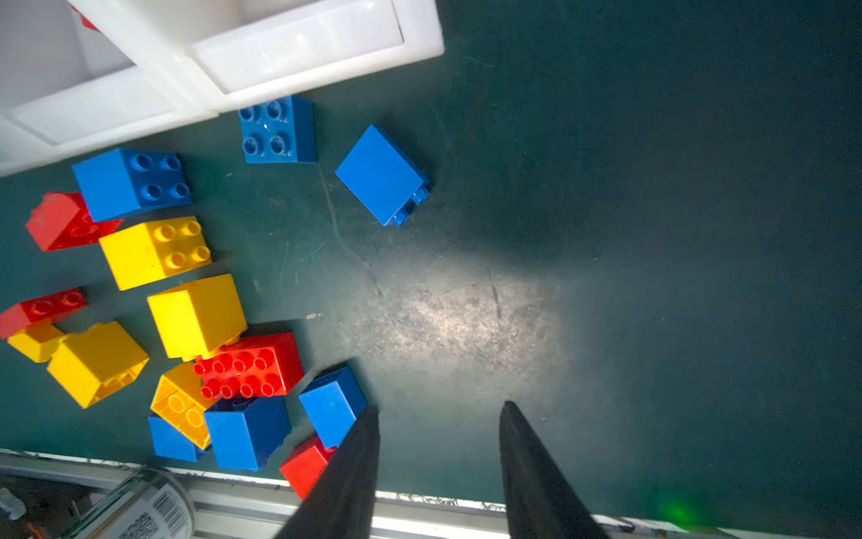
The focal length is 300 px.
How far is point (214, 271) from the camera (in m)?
0.21
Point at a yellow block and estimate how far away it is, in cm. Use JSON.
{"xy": [157, 249], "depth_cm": 17.6}
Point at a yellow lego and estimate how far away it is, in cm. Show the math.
Pixel: (199, 315)
Edge pixels: (188, 283), (213, 356)
Span in pixels = √((213 − 188)² + (356 − 283)²) = 77 px
Real span ≈ 4.6 cm
Distance = focal length × real span / span in pixels = 300 × 4.6 / 77 = 17.9 cm
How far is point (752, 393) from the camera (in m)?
0.16
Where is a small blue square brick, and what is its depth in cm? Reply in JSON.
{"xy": [130, 182], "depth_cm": 16.9}
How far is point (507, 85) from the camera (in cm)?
15.1
